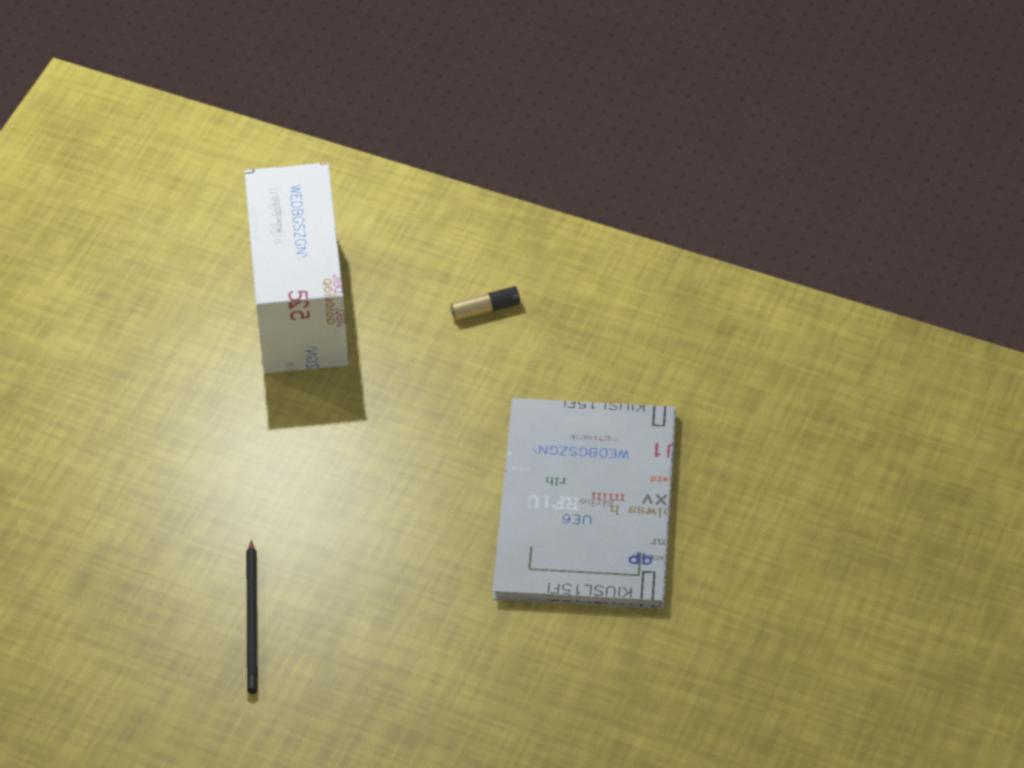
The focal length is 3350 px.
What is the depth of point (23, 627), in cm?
228.2
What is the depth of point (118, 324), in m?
2.454
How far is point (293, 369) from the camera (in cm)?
242.2
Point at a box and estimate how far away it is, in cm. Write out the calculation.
Pixel: (296, 268)
Edges: (287, 166), (305, 368)
Span in pixels = √((305 − 287)² + (368 − 166)²) = 203 px
Physical span ≈ 15.1 cm
Depth = focal length × physical span ÷ span in pixels = 3350 × 15.1 ÷ 203 = 249.2 cm
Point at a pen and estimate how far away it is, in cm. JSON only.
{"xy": [251, 619], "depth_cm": 227.4}
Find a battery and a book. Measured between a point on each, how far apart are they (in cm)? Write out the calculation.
Battery: pixel (485, 303), depth ≈ 244.6 cm
Book: pixel (585, 503), depth ≈ 233.1 cm
Offset in the image plane ≈ 15.8 cm
Depth offset = 244.6 − 233.1 = 11.5 cm
Distance = √(offset in the image plane² + depth offset²) = √(15.8² + 11.5²) = 19.5 cm
